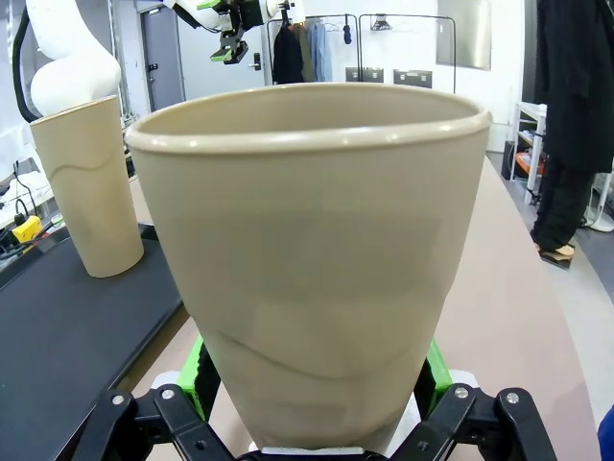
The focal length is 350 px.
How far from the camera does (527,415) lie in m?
0.07

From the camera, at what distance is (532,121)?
2.35 m

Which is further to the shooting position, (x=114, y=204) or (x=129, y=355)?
(x=114, y=204)

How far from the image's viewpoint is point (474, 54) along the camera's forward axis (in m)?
2.94

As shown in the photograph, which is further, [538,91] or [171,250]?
[538,91]

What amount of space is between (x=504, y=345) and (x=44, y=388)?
31.1cm

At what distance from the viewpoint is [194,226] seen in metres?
0.06

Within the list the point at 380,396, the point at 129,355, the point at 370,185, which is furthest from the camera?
the point at 129,355

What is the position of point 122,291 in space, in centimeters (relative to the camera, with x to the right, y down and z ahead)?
(-16.3, 4.4, 26.7)

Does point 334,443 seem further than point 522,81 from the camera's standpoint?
No

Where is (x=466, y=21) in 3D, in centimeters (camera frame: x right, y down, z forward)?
(155.7, -220.3, 279.2)

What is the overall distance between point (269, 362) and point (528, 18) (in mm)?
4055

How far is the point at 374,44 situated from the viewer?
316.0cm

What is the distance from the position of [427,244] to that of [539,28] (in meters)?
2.21

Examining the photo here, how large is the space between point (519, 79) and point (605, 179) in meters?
1.71

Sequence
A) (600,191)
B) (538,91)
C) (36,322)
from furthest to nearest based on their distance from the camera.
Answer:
(538,91)
(600,191)
(36,322)

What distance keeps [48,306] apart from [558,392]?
0.40 meters

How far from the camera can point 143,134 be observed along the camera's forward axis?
60mm

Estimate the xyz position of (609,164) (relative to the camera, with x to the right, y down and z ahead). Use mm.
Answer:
(1473, -373, 1244)

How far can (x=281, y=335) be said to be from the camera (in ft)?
0.23

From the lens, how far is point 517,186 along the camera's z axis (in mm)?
2565

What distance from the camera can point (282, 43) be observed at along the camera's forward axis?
3.26 m

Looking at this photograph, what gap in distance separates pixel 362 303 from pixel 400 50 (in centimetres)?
374.5
